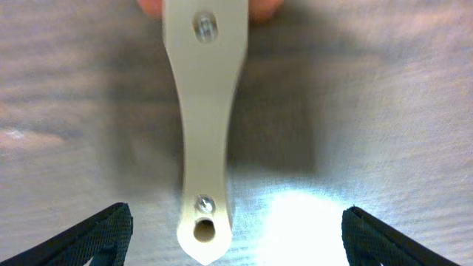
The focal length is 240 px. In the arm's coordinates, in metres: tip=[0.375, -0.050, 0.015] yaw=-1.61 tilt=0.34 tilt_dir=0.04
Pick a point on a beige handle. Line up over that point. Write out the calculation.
Beige handle: at (203, 125)
Where the gripper would land: (238, 192)
Offset right in the image ≈ -0.014 m
Offset up in the image ≈ 0.035 m
Image right, in the arm's axes = (cos(yaw), sin(yaw)) = (cos(-1.61), sin(-1.61)) = (-0.039, -0.999)
Image up, in the arm's axes = (-sin(yaw), cos(yaw)) = (0.999, -0.039)
Move = offset right · image right + offset up · image up = -0.014 · (-0.039, -0.999) + 0.035 · (0.999, -0.039) = (0.036, 0.013) m
New position = tip + move = (0.375, -0.050) + (0.036, 0.013) = (0.411, -0.037) m
Distance to move = √(0.036² + 0.013²) = 0.038 m
Lined up already (within 0.02 m)? 0.038 ≥ 0.02, so no
